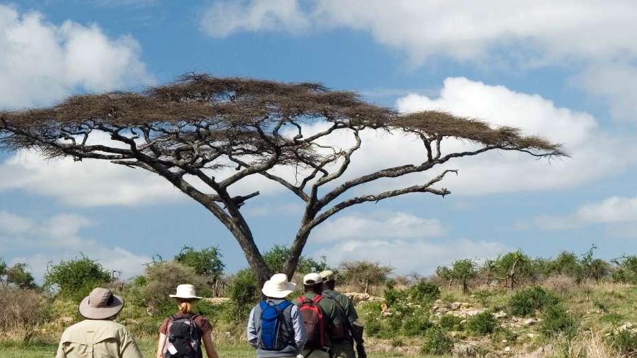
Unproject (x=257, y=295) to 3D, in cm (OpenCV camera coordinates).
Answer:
(-191, 365, 2970)

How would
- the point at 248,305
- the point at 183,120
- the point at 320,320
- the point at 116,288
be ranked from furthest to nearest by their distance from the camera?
the point at 116,288
the point at 248,305
the point at 183,120
the point at 320,320

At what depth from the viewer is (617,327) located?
2055 cm

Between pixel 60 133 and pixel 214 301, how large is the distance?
411 inches

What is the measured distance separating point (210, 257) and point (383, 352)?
22.3 m

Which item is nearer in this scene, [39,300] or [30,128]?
[30,128]

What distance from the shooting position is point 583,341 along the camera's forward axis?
16.5 meters

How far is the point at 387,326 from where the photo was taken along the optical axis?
26.2 m

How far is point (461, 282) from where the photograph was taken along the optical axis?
4124 centimetres

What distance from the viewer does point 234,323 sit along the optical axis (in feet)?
93.4

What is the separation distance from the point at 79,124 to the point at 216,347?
6.77 m

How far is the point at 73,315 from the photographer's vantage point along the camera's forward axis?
3087 cm

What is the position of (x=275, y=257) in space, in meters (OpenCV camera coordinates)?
(-1.78, 3.22, 39.23)

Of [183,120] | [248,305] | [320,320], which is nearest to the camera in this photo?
[320,320]

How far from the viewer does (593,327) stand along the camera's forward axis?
2305cm

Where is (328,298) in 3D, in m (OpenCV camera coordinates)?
(0.10, 1.18, 9.34)

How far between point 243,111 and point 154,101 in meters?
2.50

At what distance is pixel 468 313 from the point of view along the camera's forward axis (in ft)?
90.4

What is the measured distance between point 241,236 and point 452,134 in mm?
6317

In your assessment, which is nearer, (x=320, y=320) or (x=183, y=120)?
(x=320, y=320)

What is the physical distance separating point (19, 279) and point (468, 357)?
98.3ft

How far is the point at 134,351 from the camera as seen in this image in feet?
21.8
